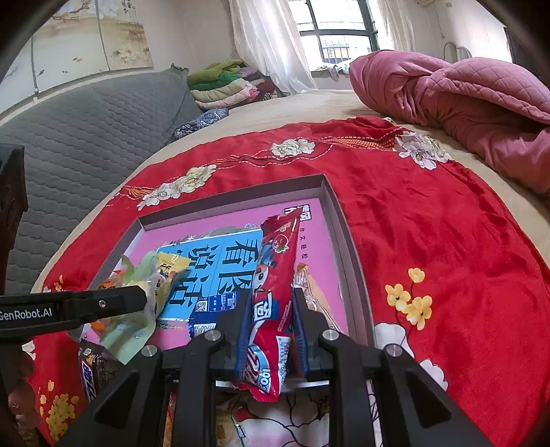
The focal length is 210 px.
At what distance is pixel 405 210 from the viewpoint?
19.9 cm

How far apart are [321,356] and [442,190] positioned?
0.29m

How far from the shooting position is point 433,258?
5.97 inches

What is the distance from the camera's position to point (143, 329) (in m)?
0.13

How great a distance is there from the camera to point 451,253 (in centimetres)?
14.8

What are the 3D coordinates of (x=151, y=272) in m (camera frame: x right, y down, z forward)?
(-0.104, 0.027, 0.157)

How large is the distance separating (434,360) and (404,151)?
0.35 m

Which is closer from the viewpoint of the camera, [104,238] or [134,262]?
[134,262]

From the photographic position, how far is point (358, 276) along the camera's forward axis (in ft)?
0.43

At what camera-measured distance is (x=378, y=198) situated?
0.729 feet

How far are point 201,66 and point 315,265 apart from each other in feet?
7.30

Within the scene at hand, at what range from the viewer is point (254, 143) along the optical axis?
1.581 feet

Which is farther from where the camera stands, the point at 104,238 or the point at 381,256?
the point at 104,238

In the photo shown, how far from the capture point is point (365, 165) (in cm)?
28.7

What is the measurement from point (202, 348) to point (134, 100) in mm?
1320

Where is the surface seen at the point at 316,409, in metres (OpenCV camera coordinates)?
(0.027, 0.105, 0.099)

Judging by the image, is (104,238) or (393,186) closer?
(393,186)

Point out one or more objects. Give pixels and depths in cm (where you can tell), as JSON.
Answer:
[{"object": "shallow grey box", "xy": [347, 241], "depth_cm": 16.1}, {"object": "pink quilt", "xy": [464, 93]}, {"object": "red flowered cloth", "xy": [430, 224], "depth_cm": 17.5}, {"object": "bed", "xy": [309, 103]}, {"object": "long red packet", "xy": [275, 275], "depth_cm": 11.1}]
